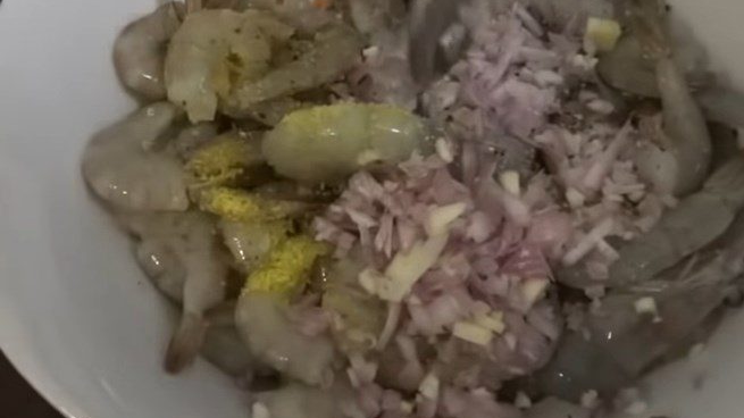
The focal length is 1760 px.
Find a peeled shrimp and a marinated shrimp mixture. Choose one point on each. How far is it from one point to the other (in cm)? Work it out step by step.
Peeled shrimp: pixel (642, 326), depth ≈ 52.1 cm
Marinated shrimp mixture: pixel (435, 198), depth ≈ 53.4 cm
Offset across the image ≈ 7.2 cm
Depth offset = 53.4 - 52.1 = 1.3 cm
Total distance = √(offset across the image² + depth offset²) = √(7.2² + 1.3²) = 7.3 cm
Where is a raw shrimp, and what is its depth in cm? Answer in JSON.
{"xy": [673, 95], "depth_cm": 54.4}
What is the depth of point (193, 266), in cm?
51.7
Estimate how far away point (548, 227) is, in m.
0.54
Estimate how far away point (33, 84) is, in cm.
51.3
